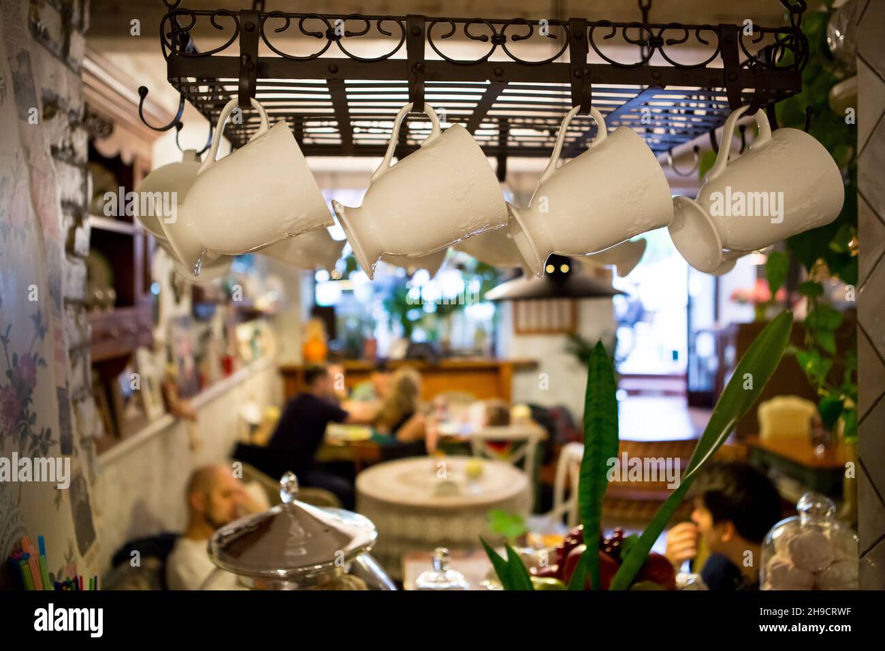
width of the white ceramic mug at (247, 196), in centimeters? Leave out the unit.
9

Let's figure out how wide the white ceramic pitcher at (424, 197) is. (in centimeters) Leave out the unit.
11

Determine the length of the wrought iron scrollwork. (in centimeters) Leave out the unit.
60

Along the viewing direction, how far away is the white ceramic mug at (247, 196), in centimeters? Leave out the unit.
90

